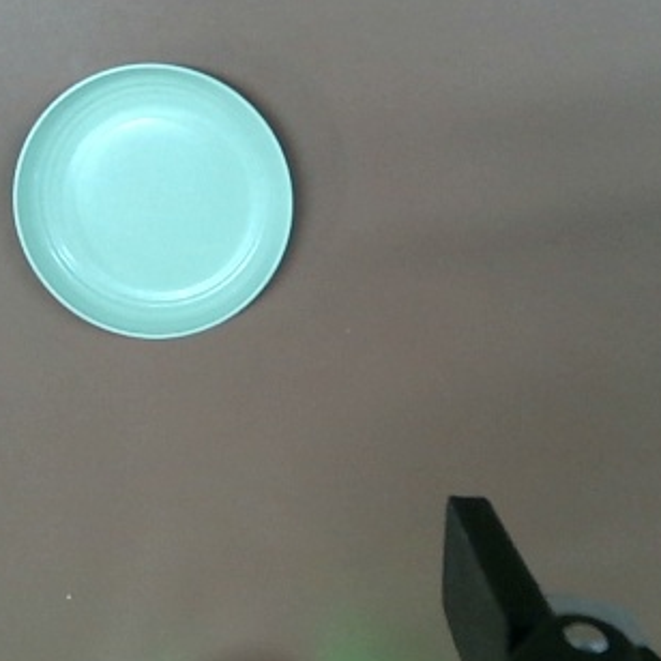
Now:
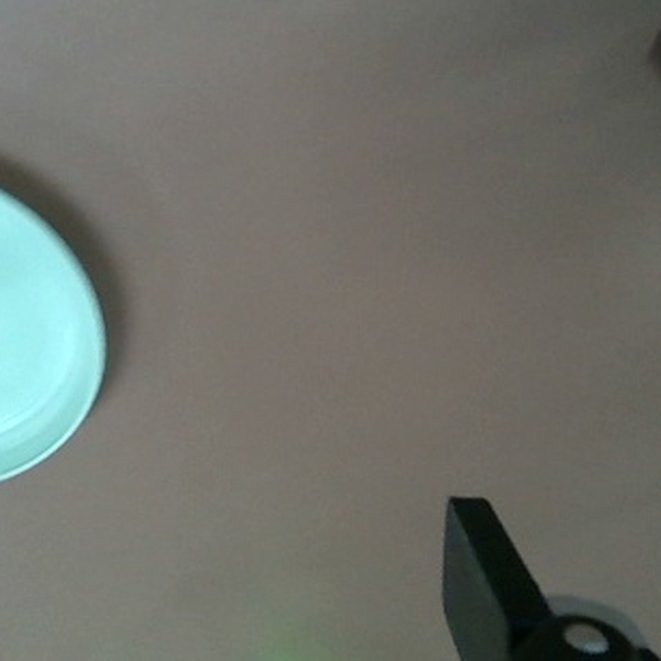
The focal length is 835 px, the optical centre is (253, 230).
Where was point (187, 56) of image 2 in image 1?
[386, 43]
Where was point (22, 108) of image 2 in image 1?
[271, 58]
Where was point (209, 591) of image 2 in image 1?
[302, 489]
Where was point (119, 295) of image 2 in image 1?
[299, 207]
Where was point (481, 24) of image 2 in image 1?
[577, 57]
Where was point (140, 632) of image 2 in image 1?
[237, 520]
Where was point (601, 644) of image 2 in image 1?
on the gripper
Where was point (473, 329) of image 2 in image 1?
[544, 284]
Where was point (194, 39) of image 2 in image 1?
[392, 33]
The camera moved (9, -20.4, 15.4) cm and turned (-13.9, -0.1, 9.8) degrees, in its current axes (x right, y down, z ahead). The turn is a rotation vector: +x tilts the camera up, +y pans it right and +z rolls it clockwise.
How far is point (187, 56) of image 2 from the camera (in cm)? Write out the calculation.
Match in image 1: (386, 43)
Lens distortion: small
Corrected for the turn = (386, 43) rotated by (13.9, 0.1, -9.8) degrees = (345, -209)
Disparity in y = -209 - 56 = -265 px
Pixels from centre = -209 - 230 = -439 px
Depth = (focal length * move down - pixels from centre * move ahead) / disparity = (835 * (-20.4) - (-439) * 15.4) / (-265) = (-17034 - (-6760.6)) / (-265) = -10273.4 / (-265) = 38.8 cm
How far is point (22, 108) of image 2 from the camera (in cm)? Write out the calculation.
Match in image 1: (271, 58)
Lens distortion: small
Corrected for the turn = (271, 58) rotated by (13.9, 0.1, -9.8) degrees = (224, -169)
Disparity in y = -169 - 108 = -277 px
Pixels from centre = -169 - 230 = -399 px
Depth = (focal length * move down - pixels from centre * move ahead) / disparity = (835 * (-20.4) - (-399) * 15.4) / (-277) = (-17034 - (-6144.6)) / (-277) = -10889.4 / (-277) = 39.3 cm
